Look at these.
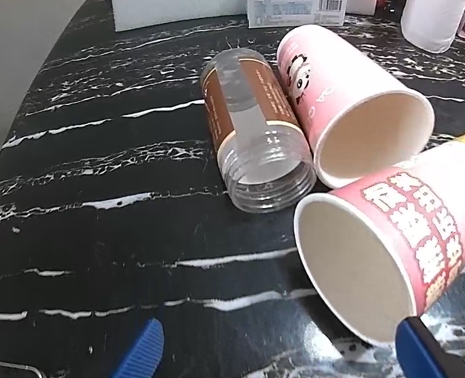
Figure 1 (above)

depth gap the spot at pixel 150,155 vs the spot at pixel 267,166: 6.6 centimetres
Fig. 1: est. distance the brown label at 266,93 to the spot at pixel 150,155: 11.2 centimetres
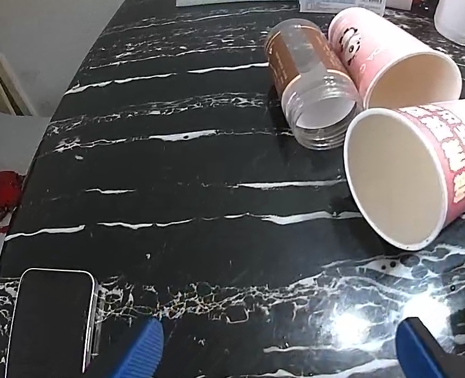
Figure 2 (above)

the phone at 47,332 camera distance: 19.5 centimetres
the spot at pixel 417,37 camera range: 37.2 centimetres
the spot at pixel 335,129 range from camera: 25.5 centimetres
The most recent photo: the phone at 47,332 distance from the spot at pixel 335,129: 26.0 centimetres
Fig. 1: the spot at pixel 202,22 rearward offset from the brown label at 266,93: 18.7 centimetres
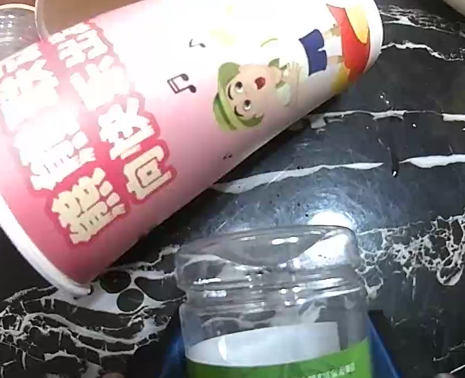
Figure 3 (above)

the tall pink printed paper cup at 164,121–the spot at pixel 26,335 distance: 12.1 centimetres
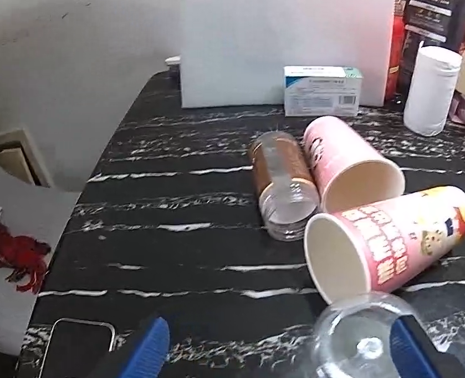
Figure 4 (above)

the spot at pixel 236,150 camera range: 47.8 centimetres
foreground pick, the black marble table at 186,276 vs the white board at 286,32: The black marble table
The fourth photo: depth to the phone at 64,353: 26.1 centimetres
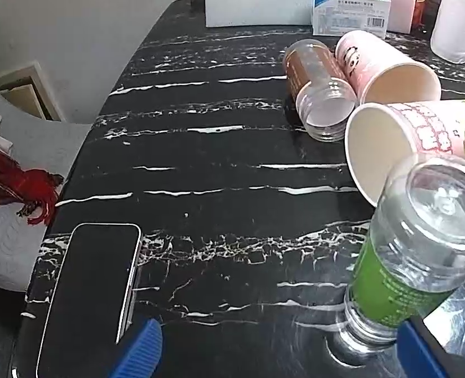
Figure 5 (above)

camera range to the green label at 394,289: 13.9 centimetres
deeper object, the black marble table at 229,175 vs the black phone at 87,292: The black marble table
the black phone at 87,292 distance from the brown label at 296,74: 28.4 centimetres
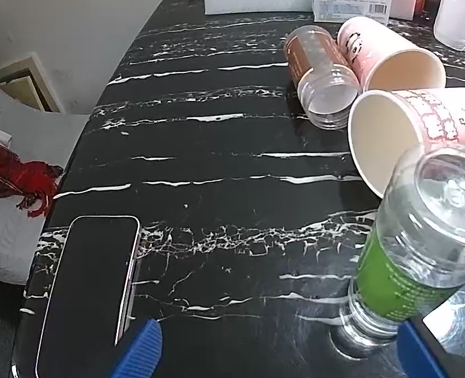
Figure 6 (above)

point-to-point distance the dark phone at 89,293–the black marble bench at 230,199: 13.9 centimetres
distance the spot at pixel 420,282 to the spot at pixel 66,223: 29.4 centimetres
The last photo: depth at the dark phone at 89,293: 24.1 centimetres
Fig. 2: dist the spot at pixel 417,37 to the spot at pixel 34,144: 84.6 centimetres
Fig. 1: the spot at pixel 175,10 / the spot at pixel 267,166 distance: 31.1 centimetres
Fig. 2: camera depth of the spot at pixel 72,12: 65.2 centimetres
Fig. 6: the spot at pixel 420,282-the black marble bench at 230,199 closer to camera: The spot at pixel 420,282
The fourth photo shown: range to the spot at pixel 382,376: 11.8 centimetres
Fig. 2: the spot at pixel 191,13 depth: 44.4 centimetres
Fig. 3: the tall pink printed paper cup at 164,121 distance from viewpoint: 9.0 centimetres
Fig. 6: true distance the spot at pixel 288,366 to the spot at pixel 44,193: 71.1 centimetres
